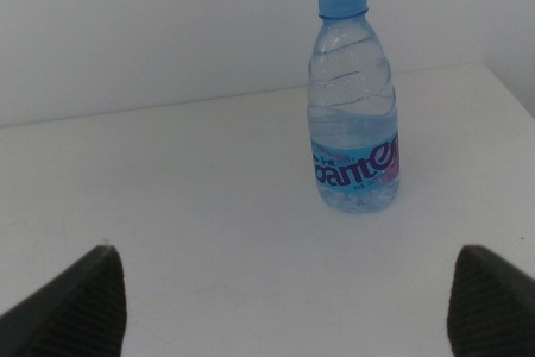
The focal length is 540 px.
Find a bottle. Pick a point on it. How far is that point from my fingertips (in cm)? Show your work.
Where the fingertips would meet: at (284, 290), depth: about 11.9 cm
Bottle: at (350, 87), depth: about 36.5 cm
Ahead = object depth - fingertip depth = 36.5 - 11.9 = 24.6 cm
Right of the fingertips: about 6.0 cm
Down from the fingertips: about -7.2 cm
Distance = sqrt(ahead^2 + right^2 + down^2) = sqrt(24.6^2 + 6.0^2 + (-7.2)^2) = 26.3 cm
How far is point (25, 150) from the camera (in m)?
0.60
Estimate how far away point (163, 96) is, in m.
0.65
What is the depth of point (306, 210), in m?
0.43
